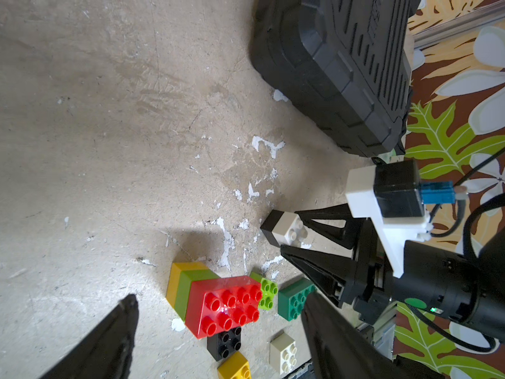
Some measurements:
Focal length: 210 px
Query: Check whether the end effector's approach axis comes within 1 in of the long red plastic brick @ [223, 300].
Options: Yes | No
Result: No
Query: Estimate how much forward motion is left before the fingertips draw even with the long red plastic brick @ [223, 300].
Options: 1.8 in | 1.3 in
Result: 1.8 in
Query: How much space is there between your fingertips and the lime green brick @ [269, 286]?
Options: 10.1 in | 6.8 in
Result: 6.8 in
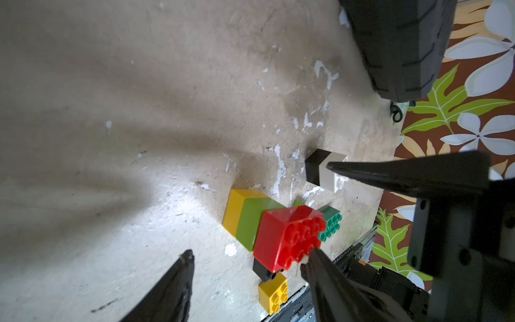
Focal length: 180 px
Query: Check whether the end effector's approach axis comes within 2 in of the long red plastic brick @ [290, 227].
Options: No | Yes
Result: Yes
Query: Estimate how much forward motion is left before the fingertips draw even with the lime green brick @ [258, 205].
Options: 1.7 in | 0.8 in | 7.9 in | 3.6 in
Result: 1.7 in
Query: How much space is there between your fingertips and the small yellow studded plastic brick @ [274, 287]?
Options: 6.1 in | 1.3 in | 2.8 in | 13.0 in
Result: 6.1 in
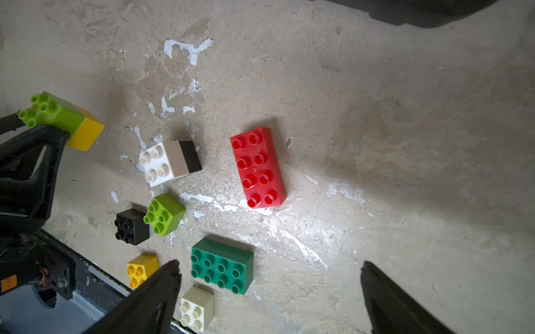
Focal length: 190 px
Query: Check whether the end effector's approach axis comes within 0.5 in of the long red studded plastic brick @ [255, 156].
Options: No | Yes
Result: No
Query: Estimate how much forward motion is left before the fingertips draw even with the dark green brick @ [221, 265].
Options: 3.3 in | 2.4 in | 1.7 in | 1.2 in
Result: 2.4 in
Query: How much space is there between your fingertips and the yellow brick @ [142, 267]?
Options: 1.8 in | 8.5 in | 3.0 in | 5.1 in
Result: 8.5 in
